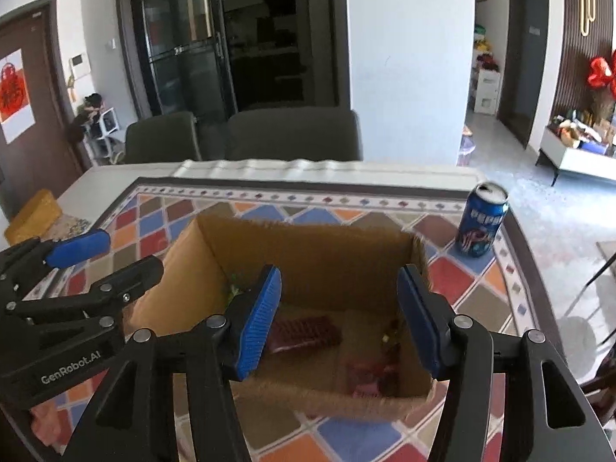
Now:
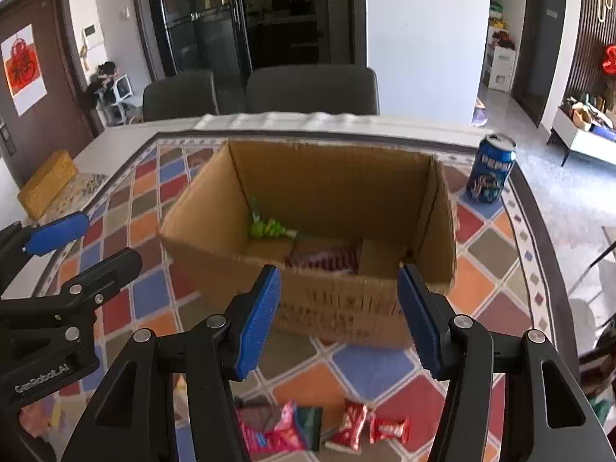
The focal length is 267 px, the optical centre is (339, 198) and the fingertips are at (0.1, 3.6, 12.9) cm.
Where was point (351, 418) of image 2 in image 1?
out of view
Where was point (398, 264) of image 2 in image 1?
[382, 338]
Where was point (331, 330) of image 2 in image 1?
[315, 402]
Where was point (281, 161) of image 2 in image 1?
[253, 237]
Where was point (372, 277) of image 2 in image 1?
[356, 351]
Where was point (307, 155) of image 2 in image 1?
[280, 233]
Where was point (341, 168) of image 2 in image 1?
[316, 245]
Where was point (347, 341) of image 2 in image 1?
[333, 414]
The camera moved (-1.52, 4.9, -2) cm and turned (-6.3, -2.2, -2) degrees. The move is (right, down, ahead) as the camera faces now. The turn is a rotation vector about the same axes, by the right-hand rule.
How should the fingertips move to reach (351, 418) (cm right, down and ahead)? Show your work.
Match in image 1: out of view, so can't triangulate
Estimated depth ≈ 18.1 cm
Right of the camera ≈ 1.1 cm
Down from the camera ≈ 20.0 cm
Offset = (right, down, depth) - fingertips = (1.1, 20.0, 18.1) - (0.1, 3.6, 12.9) = (1.0, 16.4, 5.2) cm
Between the fingers? no
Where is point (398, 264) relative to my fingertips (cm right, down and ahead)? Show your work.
Match in image 1: (382, 338)
Lens distortion: too large to triangulate
Estimated depth ≈ 31.1 cm
Right of the camera ≈ 7.3 cm
Down from the camera ≈ 8.0 cm
Offset = (right, down, depth) - fingertips = (7.3, 8.0, 31.1) - (0.1, 3.6, 12.9) = (7.2, 4.4, 18.2) cm
Between the fingers? no
